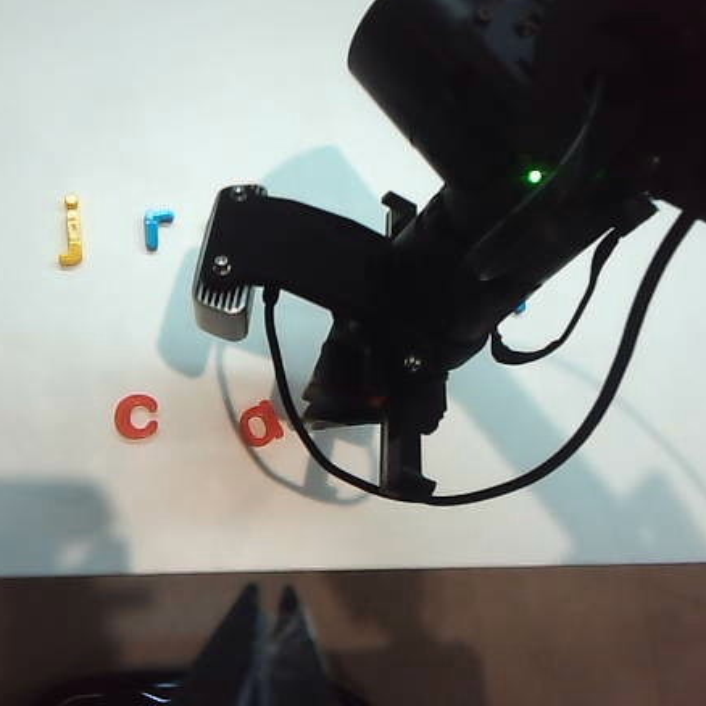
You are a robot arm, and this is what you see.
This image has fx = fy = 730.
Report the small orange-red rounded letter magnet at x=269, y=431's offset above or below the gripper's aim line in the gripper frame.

Move the gripper 6.9 in down.

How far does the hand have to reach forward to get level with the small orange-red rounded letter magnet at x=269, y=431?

10.5 in ahead.

